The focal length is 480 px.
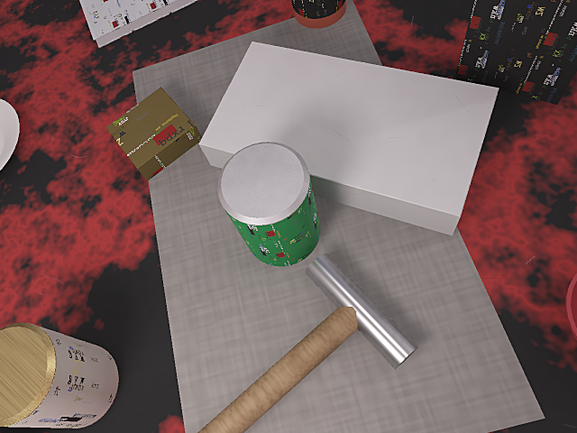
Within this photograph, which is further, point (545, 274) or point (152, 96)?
point (152, 96)

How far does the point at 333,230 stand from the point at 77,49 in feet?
1.407

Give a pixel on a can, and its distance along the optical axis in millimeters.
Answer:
(40, 379), 337 millimeters

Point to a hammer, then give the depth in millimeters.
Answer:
(317, 346), 403 millimeters

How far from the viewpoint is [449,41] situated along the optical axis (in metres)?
0.541

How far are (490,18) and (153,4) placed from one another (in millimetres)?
407

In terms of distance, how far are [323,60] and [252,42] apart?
0.273ft

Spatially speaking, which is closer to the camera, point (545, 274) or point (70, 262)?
point (545, 274)

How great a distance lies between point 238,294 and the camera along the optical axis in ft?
1.499

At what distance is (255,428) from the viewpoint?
1.336ft

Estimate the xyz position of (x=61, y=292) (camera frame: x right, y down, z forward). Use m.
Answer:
(-0.234, 0.079, 0.484)

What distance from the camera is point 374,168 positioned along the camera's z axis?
441 mm

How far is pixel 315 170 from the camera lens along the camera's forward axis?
0.449 metres

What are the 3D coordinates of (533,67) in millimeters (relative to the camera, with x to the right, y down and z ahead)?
(226, -138, 463)

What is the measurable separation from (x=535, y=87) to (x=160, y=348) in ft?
1.436

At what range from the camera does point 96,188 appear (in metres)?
0.530

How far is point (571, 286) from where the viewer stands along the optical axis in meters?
0.391

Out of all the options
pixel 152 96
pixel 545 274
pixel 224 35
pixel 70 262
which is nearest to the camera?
pixel 545 274

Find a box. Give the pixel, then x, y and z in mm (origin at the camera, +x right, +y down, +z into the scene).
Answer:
[360, 130], at (67, -81, 459)

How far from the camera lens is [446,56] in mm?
533
